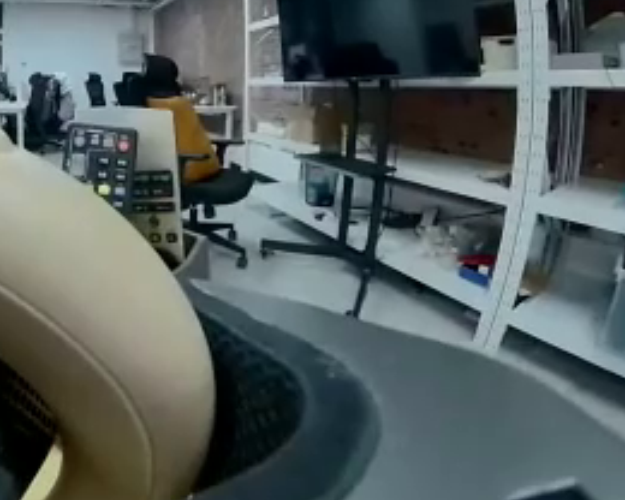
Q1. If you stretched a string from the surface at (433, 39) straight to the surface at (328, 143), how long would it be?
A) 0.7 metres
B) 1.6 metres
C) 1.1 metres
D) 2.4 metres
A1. C) 1.1 metres

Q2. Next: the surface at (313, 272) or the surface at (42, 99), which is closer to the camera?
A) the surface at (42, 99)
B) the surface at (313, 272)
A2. B) the surface at (313, 272)

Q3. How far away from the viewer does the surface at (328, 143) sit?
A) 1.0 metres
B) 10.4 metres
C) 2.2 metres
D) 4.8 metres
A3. C) 2.2 metres

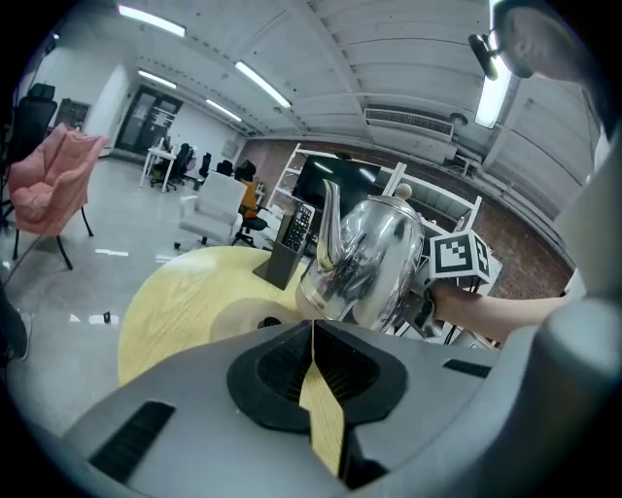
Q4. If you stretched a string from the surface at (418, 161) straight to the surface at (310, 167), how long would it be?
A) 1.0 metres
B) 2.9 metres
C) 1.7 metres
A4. C) 1.7 metres

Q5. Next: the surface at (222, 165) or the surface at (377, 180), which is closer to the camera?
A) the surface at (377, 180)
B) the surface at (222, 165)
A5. A) the surface at (377, 180)

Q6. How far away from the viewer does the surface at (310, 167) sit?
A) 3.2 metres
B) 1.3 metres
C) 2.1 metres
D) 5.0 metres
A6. C) 2.1 metres

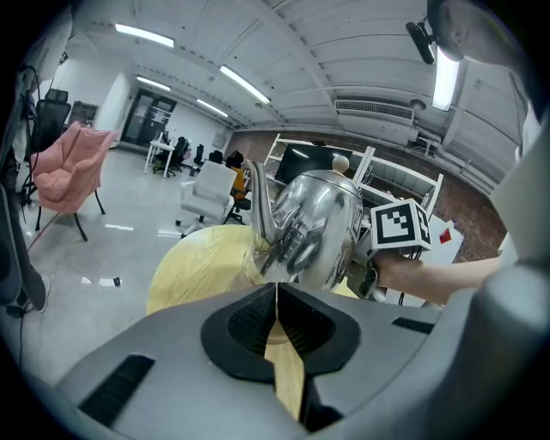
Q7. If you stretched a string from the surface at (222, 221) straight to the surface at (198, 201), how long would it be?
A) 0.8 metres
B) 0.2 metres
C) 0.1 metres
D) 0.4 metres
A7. D) 0.4 metres

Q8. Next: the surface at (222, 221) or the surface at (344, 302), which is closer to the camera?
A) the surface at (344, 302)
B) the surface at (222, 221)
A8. A) the surface at (344, 302)

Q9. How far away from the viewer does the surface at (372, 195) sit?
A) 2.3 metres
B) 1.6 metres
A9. B) 1.6 metres

